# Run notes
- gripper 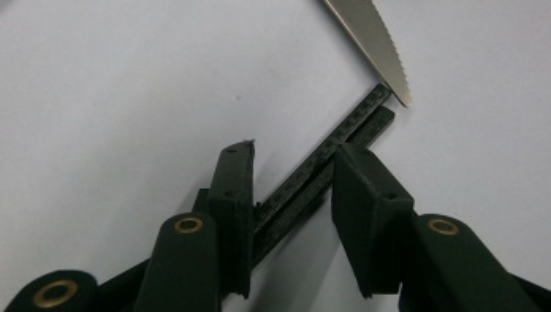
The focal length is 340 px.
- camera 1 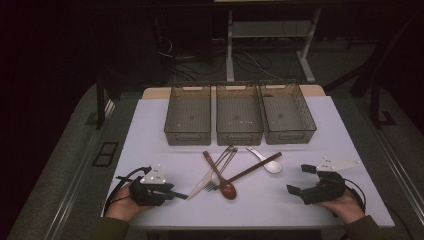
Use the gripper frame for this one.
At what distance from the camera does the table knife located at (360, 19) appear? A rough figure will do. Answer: 5 inches
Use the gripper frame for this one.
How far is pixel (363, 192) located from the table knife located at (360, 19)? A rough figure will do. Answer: 3 inches
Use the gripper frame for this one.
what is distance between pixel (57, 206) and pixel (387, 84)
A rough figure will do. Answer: 5 inches
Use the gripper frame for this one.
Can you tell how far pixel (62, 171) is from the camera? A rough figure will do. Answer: 5 inches
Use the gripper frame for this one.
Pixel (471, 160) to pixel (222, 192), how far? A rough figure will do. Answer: 4 inches
